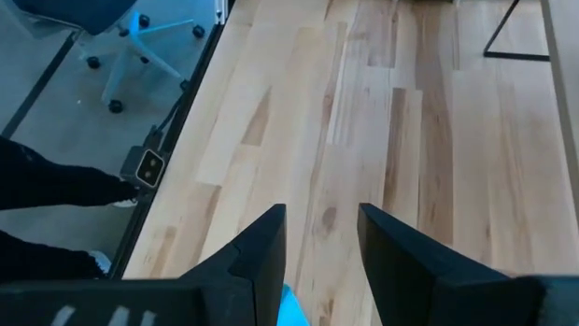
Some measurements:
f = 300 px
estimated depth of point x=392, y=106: 0.45 metres.
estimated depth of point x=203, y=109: 0.49 metres.
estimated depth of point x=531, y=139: 0.40 metres.
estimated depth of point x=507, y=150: 0.40 metres.
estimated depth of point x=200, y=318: 0.04 metres.
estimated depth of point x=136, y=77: 1.70 metres.
